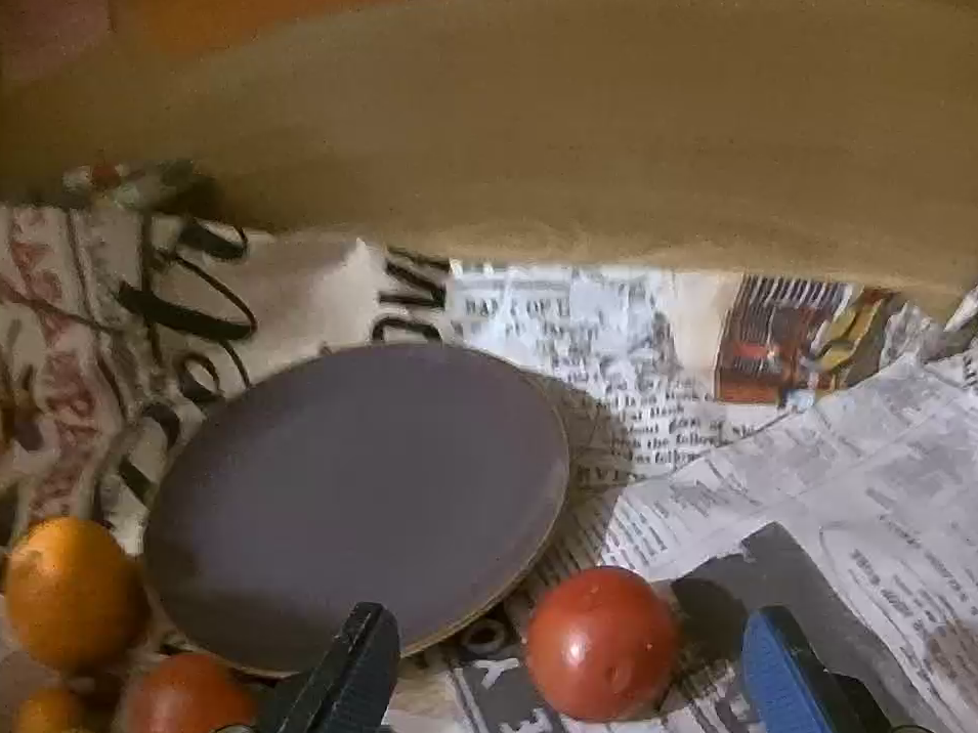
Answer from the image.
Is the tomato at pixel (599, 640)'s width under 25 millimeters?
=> No
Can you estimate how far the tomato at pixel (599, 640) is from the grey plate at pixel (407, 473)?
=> Approximately 134 millimeters
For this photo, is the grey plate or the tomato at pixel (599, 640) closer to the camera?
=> The tomato
